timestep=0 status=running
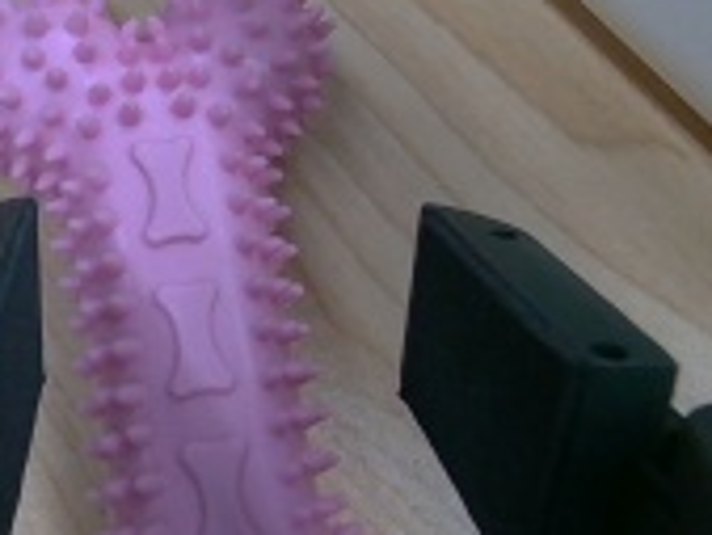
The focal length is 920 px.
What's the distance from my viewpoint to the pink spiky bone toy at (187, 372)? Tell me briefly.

Somewhere near 9.3 cm.

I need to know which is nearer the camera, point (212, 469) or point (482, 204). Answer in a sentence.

Point (212, 469) is nearer.

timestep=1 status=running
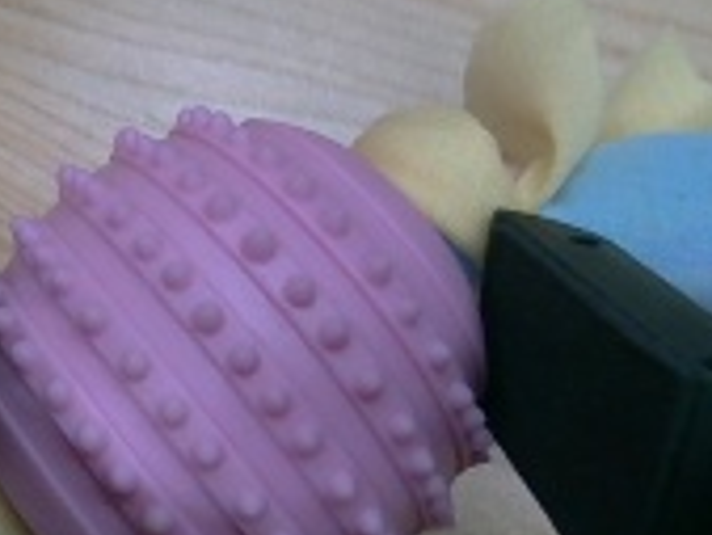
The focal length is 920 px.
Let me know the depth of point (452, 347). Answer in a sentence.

Its depth is about 9.5 cm.

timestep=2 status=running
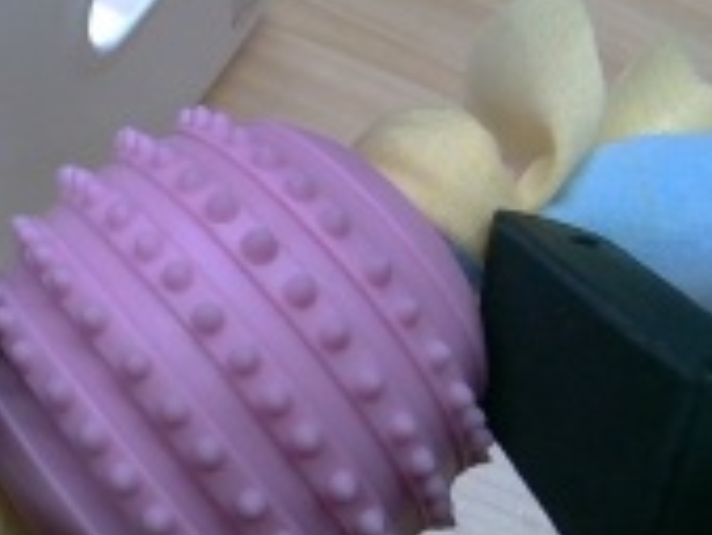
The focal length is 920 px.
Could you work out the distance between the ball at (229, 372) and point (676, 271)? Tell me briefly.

Close to 5.0 cm.

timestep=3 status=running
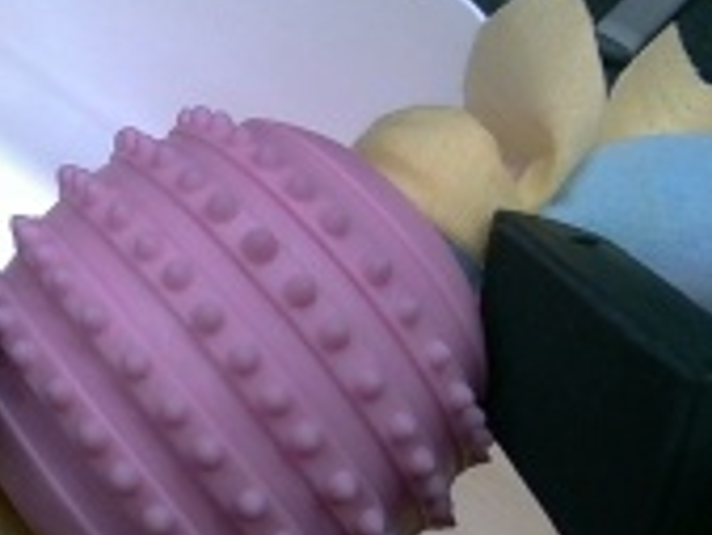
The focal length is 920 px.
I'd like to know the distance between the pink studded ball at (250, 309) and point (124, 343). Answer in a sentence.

My estimate is 1.2 cm.

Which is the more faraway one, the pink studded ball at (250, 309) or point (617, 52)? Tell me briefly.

Point (617, 52), I'd say.

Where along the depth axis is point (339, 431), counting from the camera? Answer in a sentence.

It's about 8.5 cm away.

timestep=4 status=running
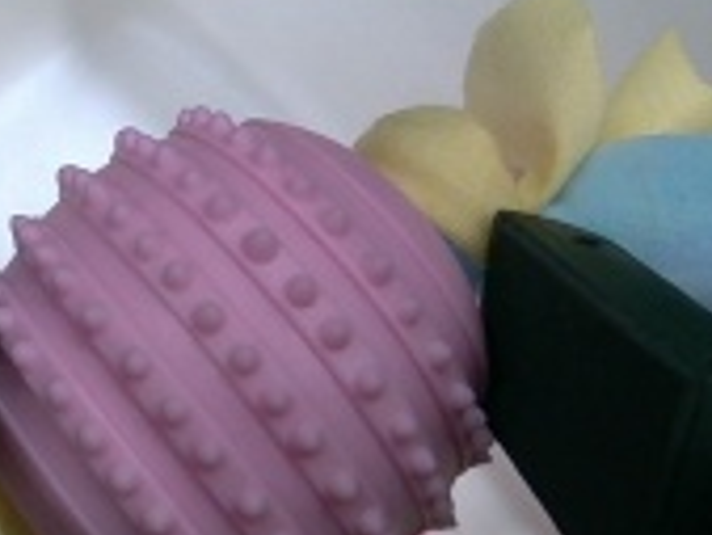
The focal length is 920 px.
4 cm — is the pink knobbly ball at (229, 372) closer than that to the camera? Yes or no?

no

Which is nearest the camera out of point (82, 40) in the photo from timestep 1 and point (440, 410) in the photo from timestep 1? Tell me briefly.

point (440, 410) in the photo from timestep 1

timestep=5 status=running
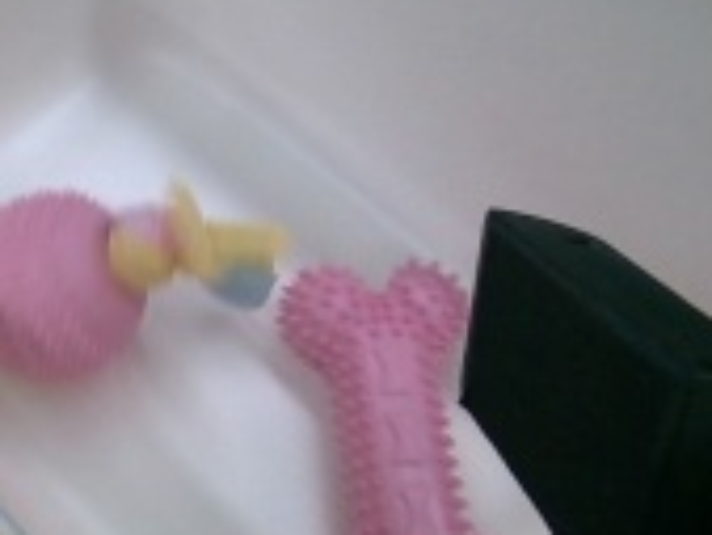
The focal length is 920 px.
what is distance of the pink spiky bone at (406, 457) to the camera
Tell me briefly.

Roughly 26.2 cm from the viewpoint.

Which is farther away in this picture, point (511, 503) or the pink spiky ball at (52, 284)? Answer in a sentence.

That would be point (511, 503).

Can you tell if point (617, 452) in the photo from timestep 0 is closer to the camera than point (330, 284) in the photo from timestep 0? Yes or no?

yes

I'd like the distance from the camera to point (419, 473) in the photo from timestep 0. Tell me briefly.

Depth: 14.7 cm.

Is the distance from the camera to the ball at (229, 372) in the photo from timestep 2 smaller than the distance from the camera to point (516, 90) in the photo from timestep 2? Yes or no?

yes

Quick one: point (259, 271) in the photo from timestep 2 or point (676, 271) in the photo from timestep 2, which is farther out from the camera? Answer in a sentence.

Point (676, 271) in the photo from timestep 2 is more distant.

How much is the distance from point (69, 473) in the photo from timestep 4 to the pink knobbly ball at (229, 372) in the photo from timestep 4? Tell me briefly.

1.9 cm or so.

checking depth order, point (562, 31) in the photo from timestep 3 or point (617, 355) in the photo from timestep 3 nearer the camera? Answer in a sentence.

Point (617, 355) in the photo from timestep 3 is closer.

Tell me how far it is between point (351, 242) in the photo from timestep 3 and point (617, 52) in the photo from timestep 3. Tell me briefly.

Close to 137.3 cm.

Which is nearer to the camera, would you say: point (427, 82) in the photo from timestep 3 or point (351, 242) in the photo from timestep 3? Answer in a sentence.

It looks like point (351, 242) in the photo from timestep 3 is nearer.

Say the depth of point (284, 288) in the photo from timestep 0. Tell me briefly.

Somewhere near 10.0 cm.

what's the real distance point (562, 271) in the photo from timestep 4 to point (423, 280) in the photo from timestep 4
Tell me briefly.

Somewhere around 1.2 cm.

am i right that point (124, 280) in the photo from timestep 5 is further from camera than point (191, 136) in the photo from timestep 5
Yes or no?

no

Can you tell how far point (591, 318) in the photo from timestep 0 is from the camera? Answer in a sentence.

It's about 8.6 cm away.

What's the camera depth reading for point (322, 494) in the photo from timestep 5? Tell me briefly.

28.3 cm.

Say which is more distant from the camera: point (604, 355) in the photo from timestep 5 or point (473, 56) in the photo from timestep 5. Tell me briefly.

Farther: point (473, 56) in the photo from timestep 5

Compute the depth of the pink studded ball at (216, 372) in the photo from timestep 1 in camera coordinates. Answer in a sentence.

The pink studded ball at (216, 372) in the photo from timestep 1 sits about 8.1 cm away.

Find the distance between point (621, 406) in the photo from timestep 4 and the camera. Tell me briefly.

Approximately 8.2 cm.

